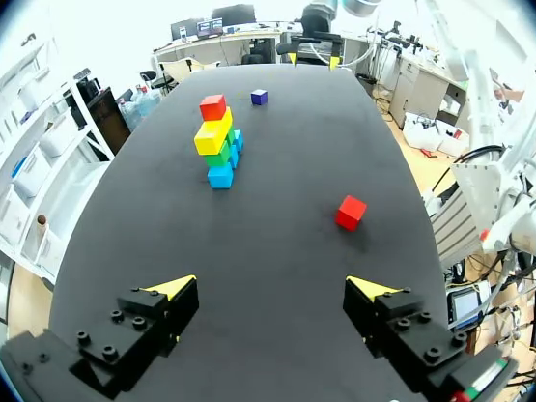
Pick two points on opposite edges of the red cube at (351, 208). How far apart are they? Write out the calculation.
True span ~ 4.1 cm
Edge pixels: (343, 226), (357, 199)
Span in the image = sqrt((357 - 343)**2 + (226 - 199)**2) = 30 px
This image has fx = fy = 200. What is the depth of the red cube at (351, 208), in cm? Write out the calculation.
Distance = focal length * true span / span in the image = 200 * 4.1 / 30 = 27.3 cm
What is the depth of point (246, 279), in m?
0.234
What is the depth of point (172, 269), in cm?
24.2
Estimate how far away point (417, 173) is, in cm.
136.6
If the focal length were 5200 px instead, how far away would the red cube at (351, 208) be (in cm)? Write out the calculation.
Distance = focal length * true span / span in the image = 5200 * 4.1 / 30 = 710.7 cm
